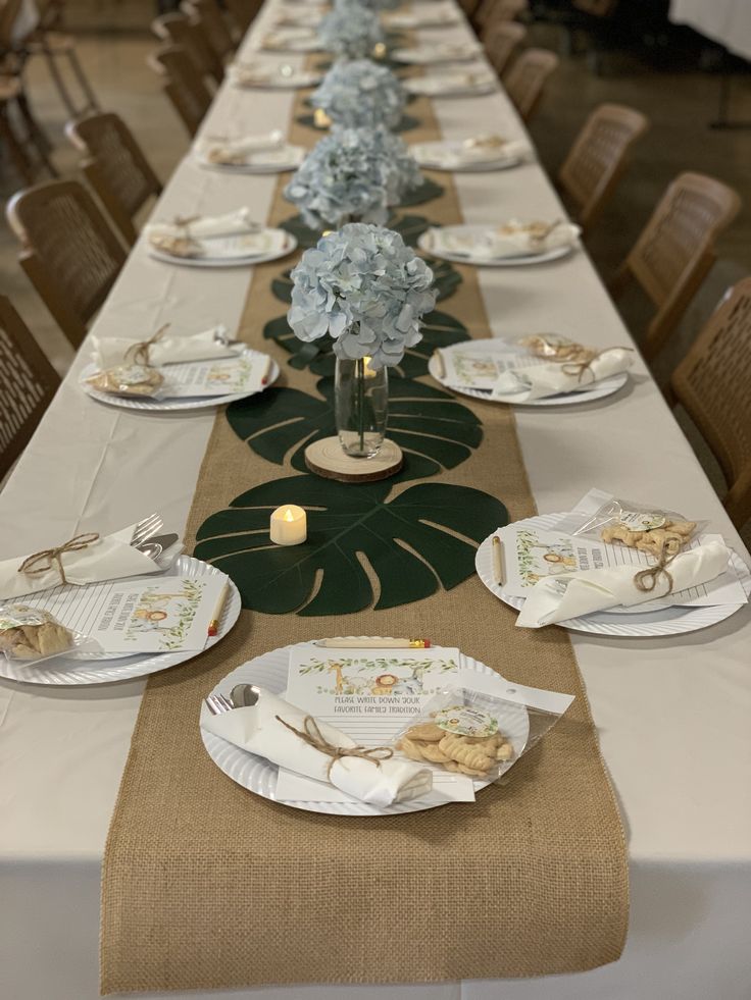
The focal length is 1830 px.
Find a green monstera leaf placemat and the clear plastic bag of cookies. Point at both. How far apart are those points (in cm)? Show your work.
Green monstera leaf placemat: pixel (345, 539), depth ≈ 157.7 cm
Clear plastic bag of cookies: pixel (480, 728), depth ≈ 129.2 cm
Offset across the image ≈ 16.1 cm
Depth offset = 157.7 − 129.2 = 28.5 cm
Total distance = √(offset across the image² + depth offset²) = √(16.1² + 28.5²) = 32.7 cm
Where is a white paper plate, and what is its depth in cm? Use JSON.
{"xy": [265, 771], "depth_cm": 127.3}
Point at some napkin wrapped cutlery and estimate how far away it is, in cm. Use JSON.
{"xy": [311, 760], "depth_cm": 126.5}
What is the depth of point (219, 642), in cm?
142.7
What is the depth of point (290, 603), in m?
1.480
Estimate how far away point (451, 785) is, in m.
1.254
